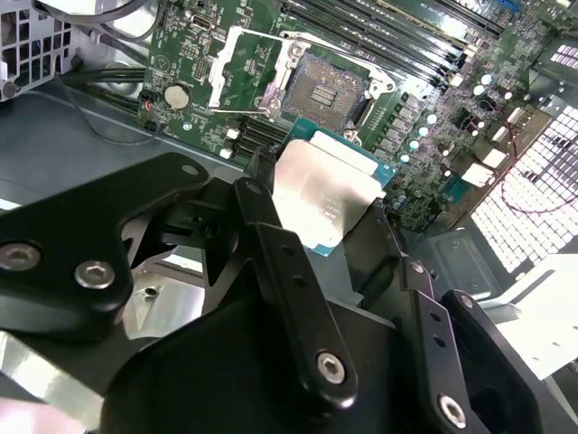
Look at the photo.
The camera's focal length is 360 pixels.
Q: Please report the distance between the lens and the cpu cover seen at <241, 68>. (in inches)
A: 11.4in
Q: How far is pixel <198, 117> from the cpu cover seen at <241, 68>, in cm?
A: 5.9cm
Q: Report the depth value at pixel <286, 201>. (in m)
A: 0.146m
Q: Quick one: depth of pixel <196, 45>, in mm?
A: 281mm
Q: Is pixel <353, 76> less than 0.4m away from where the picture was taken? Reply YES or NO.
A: YES
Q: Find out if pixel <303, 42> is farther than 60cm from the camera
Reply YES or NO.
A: NO
